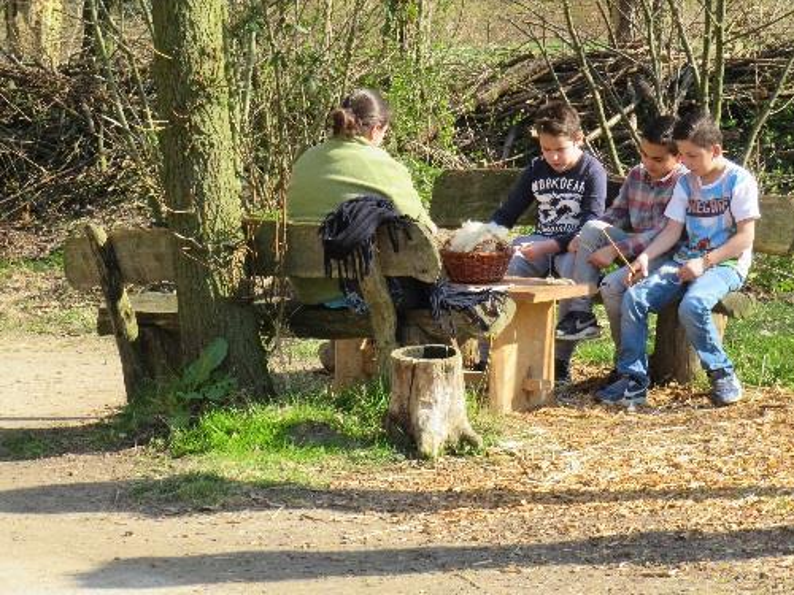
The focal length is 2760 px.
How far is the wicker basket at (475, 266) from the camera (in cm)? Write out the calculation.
Endpoints: (443, 265), (507, 267)
Real span ≈ 30.8 cm
Span in the image = sqrt((507 - 443)^2 + (267 - 265)^2) = 64 px
Depth = focal length * real span / span in the image = 2760 * 30.8 / 64 = 1328.2 cm
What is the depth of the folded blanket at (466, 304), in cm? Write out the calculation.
Endpoints: (428, 302), (507, 310)
Real span ≈ 36.9 cm
Span in the image = sqrt((507 - 428)^2 + (310 - 302)^2) = 79 px
Depth = focal length * real span / span in the image = 2760 * 36.9 / 79 = 1289.2 cm
